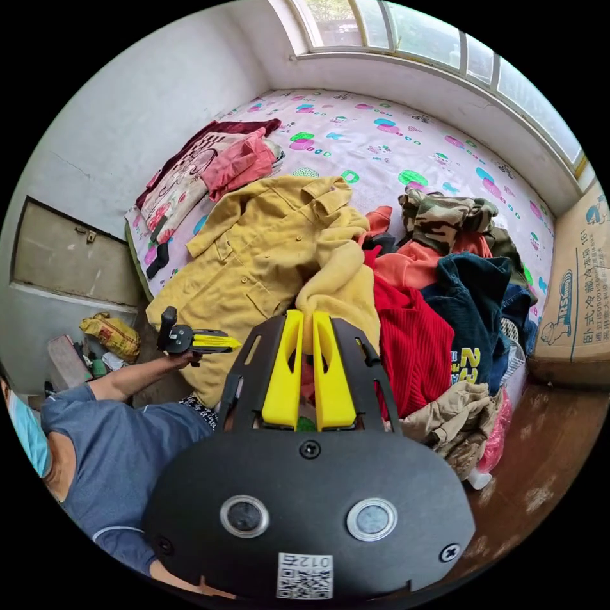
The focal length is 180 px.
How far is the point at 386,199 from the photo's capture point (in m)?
0.68

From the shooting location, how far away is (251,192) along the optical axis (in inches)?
27.62

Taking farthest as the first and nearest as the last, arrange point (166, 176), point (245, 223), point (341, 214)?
1. point (166, 176)
2. point (245, 223)
3. point (341, 214)

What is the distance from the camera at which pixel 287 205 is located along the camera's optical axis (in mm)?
724

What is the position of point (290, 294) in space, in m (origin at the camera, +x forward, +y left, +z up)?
(0.632, 0.050, 0.039)

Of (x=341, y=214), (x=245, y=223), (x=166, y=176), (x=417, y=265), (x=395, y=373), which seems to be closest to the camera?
(x=395, y=373)

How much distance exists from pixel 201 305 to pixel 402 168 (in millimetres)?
1209

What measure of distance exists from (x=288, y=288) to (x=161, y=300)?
75.7 centimetres

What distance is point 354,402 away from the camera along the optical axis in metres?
0.06

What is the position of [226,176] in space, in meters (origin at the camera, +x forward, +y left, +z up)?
(0.715, 0.389, 0.640)

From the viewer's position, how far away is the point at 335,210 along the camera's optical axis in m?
0.62

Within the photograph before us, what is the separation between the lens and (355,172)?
0.74m

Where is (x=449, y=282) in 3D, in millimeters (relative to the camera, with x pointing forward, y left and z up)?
(330, -330, 52)

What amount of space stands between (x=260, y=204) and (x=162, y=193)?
1.21 meters

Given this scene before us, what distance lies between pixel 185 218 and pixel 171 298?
0.56 meters

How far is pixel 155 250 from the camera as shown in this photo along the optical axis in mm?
959

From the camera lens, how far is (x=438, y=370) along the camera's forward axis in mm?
289

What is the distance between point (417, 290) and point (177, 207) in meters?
1.43

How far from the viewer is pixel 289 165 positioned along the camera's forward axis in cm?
83.6

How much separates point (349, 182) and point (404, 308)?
0.72 m

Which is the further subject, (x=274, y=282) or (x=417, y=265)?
(x=274, y=282)

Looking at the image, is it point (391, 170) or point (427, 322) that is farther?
point (391, 170)

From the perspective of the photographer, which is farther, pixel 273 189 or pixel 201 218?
pixel 201 218
